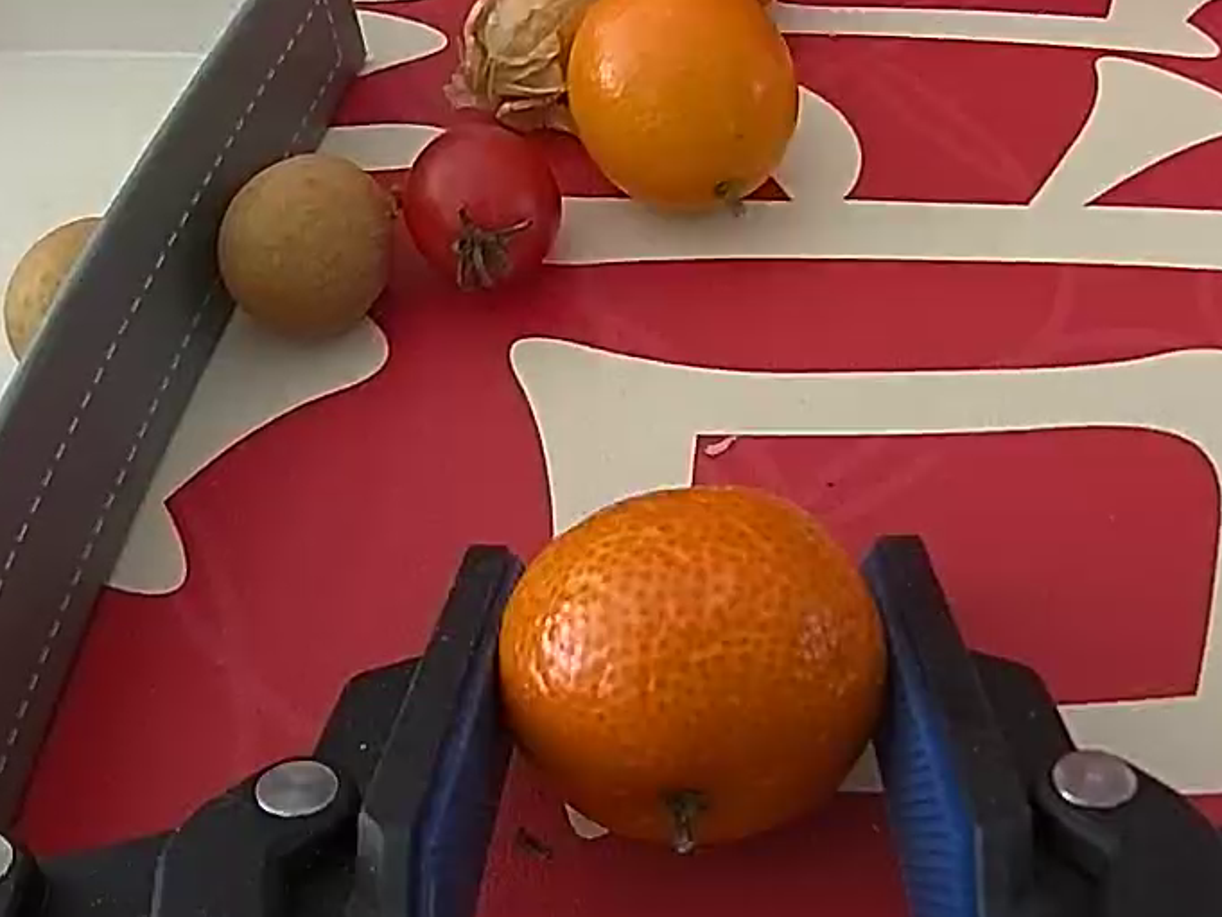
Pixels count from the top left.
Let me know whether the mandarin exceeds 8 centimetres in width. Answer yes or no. No.
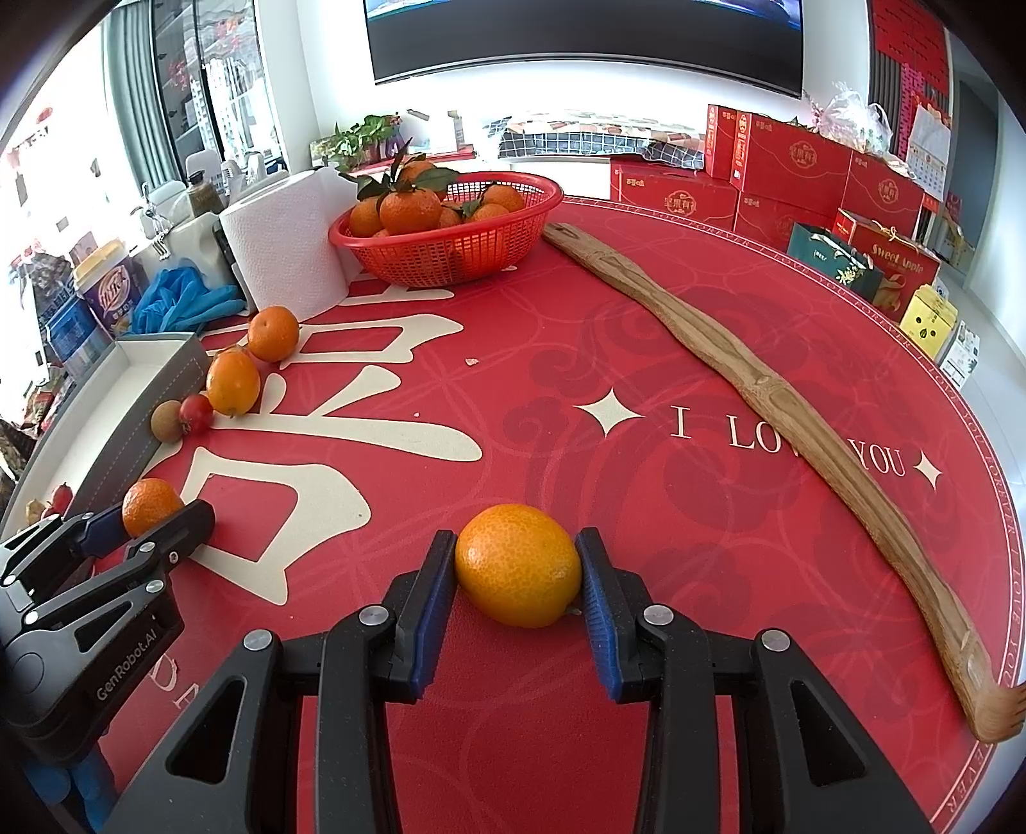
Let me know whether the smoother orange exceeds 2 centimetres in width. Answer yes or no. Yes.
